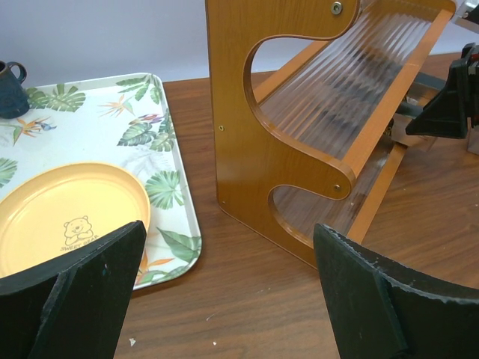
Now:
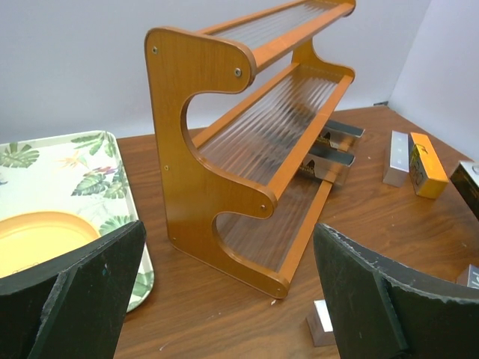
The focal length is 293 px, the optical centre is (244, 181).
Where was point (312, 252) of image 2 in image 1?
[376, 229]
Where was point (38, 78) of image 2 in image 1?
[80, 11]
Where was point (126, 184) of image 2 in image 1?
[173, 136]
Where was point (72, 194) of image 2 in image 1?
[118, 144]
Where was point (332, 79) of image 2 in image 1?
[424, 16]
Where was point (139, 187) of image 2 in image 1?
[186, 139]
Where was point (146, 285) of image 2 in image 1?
[193, 250]
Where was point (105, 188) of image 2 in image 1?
[151, 139]
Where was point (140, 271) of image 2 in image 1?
[186, 234]
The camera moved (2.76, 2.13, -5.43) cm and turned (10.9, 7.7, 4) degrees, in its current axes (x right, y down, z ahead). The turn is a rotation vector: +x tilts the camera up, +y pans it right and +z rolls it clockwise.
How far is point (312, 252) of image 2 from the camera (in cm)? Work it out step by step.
Match in image 1: (376, 229)
Lens distortion: small
Corrected for the turn = (376, 229) rotated by (-10.9, -7.7, -4) degrees = (341, 277)
Parallax in x = 341 − 312 = 29 px
Pixels from centre = 341 − 244 = 97 px
Depth = (focal length × move right − pixels from centre × move ahead) / parallax = (293 × 2.76 − 97 × (-5.43)) / 29 = (808.68 − (-526.71)) / 29 = 1335.39 / 29 = 46.0 cm
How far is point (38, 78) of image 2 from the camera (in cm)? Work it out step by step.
Match in image 1: (80, 11)
Lens distortion: small
Corrected for the turn = (80, 11) rotated by (-10.9, -7.7, -4) degrees = (31, 80)
Parallax in x = 31 − 38 = -7 px, too small to triangulate
Depth by eye ≈ 56.6 cm
